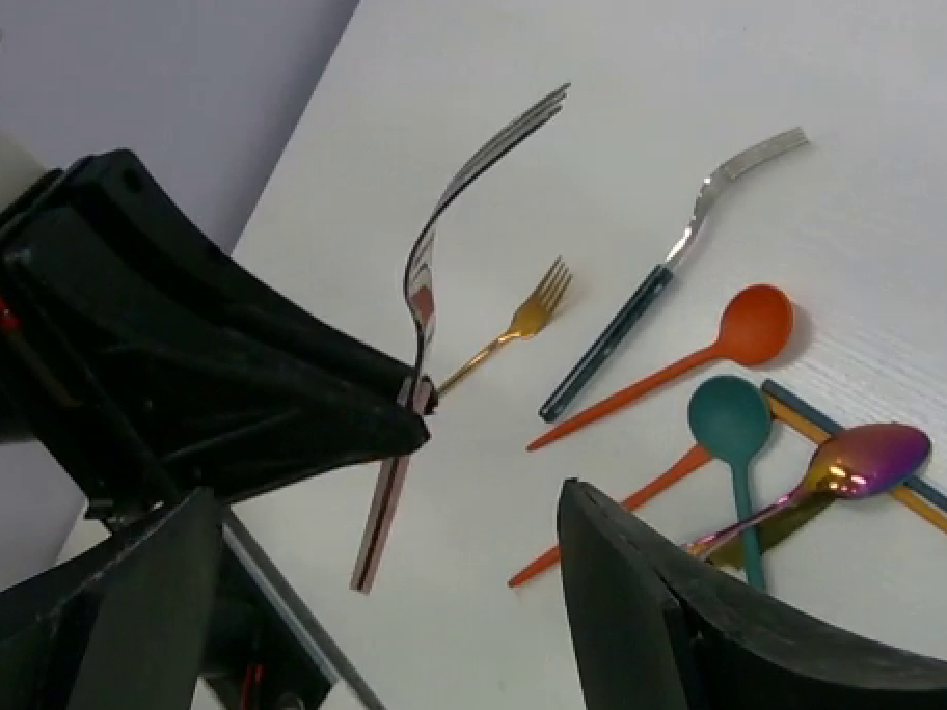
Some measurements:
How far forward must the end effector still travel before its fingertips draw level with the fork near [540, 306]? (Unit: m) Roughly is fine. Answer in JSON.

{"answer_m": 0.30}

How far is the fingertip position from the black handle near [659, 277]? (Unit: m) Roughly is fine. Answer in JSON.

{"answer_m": 0.36}

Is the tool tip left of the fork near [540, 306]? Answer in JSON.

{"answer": true}

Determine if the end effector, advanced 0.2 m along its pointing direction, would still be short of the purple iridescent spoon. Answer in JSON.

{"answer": false}

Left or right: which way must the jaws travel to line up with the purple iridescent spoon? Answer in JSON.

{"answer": "right"}

